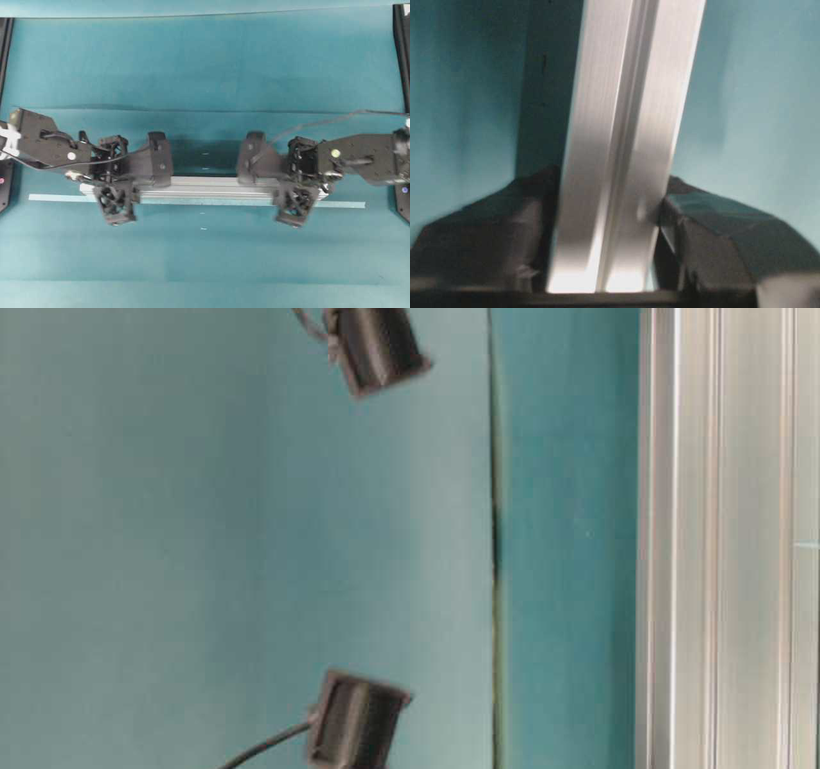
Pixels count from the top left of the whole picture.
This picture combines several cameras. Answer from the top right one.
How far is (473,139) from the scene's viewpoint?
0.16 meters

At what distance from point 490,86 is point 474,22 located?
0.078ft

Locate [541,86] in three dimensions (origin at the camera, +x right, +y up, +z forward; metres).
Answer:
(-0.025, 0.025, 0.157)

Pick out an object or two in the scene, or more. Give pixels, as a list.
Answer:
- rail [621, 128]

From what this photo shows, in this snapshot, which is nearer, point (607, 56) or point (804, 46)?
point (607, 56)

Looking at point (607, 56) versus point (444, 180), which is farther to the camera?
point (444, 180)

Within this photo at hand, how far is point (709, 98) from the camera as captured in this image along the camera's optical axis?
0.17 metres

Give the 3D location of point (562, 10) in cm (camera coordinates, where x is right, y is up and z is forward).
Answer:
(-1.6, 5.2, 14.9)

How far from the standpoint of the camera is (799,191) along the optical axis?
180 millimetres

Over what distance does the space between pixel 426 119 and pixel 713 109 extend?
11.4 centimetres

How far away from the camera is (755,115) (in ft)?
0.55

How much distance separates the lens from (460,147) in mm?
161

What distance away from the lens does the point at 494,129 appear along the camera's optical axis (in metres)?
0.16

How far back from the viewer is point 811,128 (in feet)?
0.56

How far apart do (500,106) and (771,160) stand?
115mm

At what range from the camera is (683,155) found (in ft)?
0.56
